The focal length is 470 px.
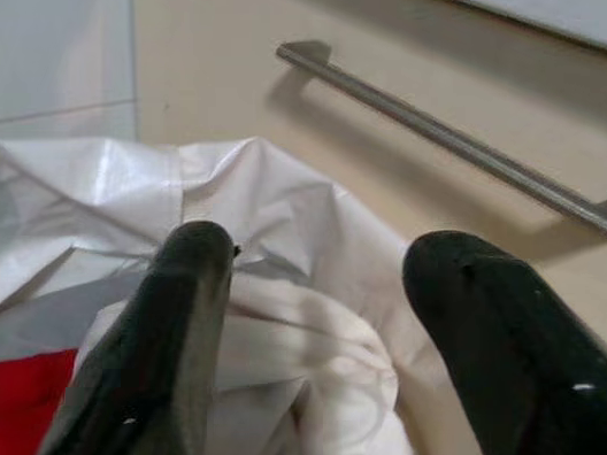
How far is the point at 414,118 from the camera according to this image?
21.0cm

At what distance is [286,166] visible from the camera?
272mm

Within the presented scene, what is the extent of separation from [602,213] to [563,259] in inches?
0.97

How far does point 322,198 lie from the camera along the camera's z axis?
260mm

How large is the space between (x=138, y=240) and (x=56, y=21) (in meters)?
0.25

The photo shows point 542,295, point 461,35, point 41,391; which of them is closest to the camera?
point 542,295

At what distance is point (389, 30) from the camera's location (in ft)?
0.69

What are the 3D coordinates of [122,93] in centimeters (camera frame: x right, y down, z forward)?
(-17.5, -13.0, 43.9)

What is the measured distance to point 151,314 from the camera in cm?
6.5

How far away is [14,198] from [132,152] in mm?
71

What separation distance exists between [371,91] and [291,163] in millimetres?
68

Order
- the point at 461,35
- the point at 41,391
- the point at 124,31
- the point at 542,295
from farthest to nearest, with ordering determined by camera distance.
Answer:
the point at 124,31 > the point at 41,391 > the point at 461,35 > the point at 542,295

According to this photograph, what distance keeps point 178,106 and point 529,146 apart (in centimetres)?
28.1

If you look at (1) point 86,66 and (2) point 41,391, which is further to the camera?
(1) point 86,66

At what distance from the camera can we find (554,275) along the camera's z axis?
187 millimetres

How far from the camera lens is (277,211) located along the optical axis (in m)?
0.27

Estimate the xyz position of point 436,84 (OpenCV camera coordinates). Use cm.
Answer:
(5.8, -6.2, 20.2)

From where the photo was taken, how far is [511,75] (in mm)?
178

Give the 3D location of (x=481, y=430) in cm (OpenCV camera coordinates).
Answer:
(2.8, 3.3, 7.6)

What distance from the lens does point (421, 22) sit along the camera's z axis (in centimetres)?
19.7

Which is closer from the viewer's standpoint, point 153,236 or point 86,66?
point 153,236

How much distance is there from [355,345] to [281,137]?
0.13 m

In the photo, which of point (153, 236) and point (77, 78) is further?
point (77, 78)
